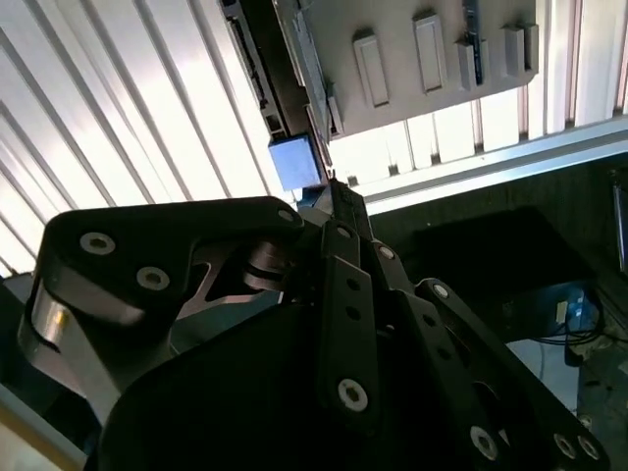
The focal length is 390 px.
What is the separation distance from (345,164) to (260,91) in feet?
0.63

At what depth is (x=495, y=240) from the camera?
1.20 metres

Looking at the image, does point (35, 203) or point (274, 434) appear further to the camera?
point (35, 203)

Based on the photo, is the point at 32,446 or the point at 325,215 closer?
the point at 325,215

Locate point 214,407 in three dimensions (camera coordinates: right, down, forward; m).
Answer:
(-0.016, 0.028, 0.062)

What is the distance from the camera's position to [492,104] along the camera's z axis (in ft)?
1.08

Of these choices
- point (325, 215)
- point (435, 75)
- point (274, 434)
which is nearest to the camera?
point (274, 434)

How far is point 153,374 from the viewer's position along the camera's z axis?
0.207 feet

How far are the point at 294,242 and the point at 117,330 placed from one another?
0.06 metres

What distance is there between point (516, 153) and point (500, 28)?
0.372ft

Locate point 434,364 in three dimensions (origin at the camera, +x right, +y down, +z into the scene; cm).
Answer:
(2.5, 2.8, 8.1)

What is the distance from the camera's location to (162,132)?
350 millimetres

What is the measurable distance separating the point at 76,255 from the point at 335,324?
52mm

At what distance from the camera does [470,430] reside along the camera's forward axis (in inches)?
2.72

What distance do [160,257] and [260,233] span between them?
31mm

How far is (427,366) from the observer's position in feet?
0.27

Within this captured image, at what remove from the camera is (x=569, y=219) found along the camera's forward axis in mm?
1316

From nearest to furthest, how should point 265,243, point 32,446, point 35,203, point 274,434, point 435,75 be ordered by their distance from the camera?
1. point 274,434
2. point 265,243
3. point 435,75
4. point 35,203
5. point 32,446

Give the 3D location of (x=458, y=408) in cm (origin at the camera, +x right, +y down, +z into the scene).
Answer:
(2.7, 3.3, 7.3)

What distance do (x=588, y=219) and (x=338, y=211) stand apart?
1493 millimetres

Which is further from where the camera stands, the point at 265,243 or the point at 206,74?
the point at 206,74

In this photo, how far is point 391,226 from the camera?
1350 millimetres

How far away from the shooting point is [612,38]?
302 mm
